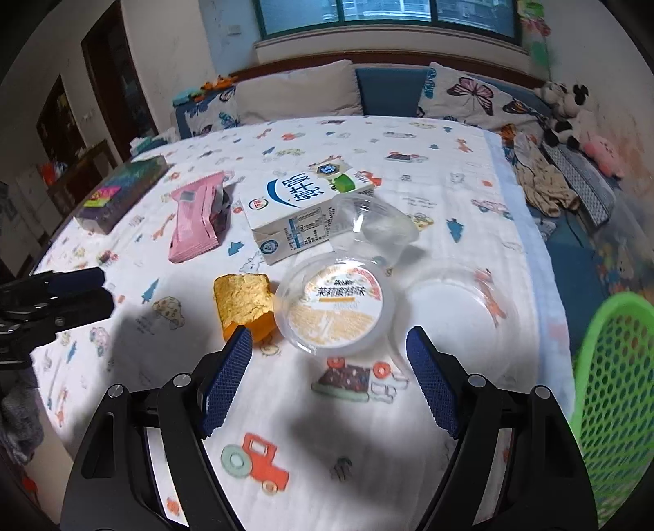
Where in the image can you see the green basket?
(617, 392)

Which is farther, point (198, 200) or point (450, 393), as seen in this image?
point (198, 200)

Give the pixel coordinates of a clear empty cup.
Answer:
(373, 227)

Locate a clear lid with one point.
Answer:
[457, 311]

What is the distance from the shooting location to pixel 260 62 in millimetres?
1491

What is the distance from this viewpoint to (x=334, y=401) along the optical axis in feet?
0.441

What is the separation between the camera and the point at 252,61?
1.423 meters

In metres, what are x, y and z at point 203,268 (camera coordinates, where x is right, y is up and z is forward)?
(-0.121, -0.004, 0.222)

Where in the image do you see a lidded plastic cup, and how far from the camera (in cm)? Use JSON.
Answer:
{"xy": [334, 306], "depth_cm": 14.1}

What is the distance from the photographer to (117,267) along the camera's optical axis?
0.825 ft

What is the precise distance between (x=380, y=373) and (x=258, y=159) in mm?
354

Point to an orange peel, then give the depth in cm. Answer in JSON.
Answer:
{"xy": [245, 304], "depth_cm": 15.7}

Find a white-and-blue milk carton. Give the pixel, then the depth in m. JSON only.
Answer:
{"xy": [302, 213], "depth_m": 0.191}

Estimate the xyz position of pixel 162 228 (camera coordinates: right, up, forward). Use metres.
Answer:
(-0.224, 0.047, 0.285)

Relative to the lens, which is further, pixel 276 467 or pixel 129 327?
pixel 129 327

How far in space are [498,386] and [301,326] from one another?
0.432 ft

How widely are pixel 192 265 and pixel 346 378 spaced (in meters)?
0.183

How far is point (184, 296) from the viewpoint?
203mm

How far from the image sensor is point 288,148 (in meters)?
0.378

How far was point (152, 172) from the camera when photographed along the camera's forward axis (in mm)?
400

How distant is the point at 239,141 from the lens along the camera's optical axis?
0.452 m

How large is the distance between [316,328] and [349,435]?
2.65 inches

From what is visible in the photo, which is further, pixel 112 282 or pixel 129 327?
pixel 112 282
